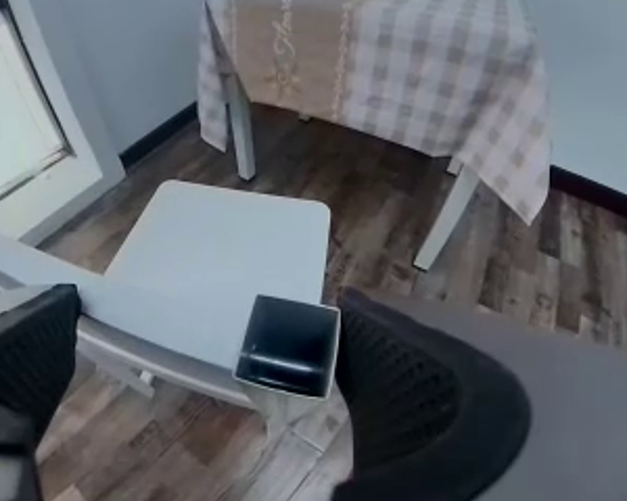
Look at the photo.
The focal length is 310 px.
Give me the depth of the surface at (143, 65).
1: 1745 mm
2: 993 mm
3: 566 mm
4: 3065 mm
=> 2
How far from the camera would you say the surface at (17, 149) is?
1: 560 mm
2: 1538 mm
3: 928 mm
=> 3
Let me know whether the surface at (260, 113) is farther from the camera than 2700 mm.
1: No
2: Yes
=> 1
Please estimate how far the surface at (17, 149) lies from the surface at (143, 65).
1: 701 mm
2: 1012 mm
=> 1
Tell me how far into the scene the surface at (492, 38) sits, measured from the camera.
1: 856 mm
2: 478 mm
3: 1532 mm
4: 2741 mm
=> 2
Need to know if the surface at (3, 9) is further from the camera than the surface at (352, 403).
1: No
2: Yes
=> 2
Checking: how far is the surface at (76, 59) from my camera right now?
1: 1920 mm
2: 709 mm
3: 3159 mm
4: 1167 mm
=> 2
